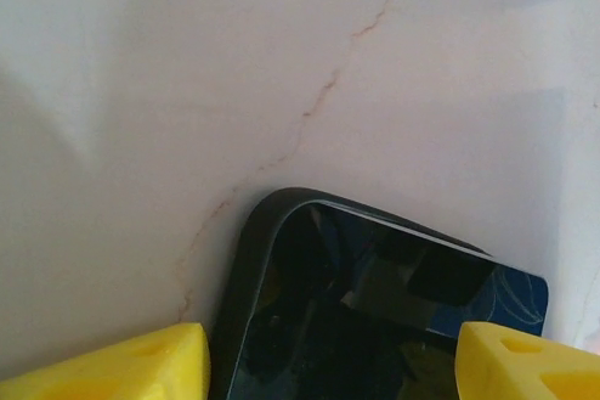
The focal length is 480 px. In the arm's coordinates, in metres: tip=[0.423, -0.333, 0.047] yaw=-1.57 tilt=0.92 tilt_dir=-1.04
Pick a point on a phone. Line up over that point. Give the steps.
Phone: pixel (349, 298)
Where the gripper would land: (287, 332)
Offset right in the image ≈ 0.018 m
Offset up in the image ≈ 0.004 m
Image right, in the arm's axes = (cos(yaw), sin(yaw)) = (cos(-1.57), sin(-1.57)) = (0.001, -1.000)
Image up, in the arm's axes = (-sin(yaw), cos(yaw)) = (1.000, 0.001)
Move = offset right × image right + offset up × image up = 0.018 × (0.001, -1.000) + 0.004 × (1.000, 0.001) = (0.004, -0.018) m
New position = tip + move = (0.423, -0.333) + (0.004, -0.018) = (0.427, -0.351) m
Length of the move = √(0.004² + (-0.018)²) = 0.018 m
Lined up already (within 0.02 m)? 0.018 < 0.02, so yes
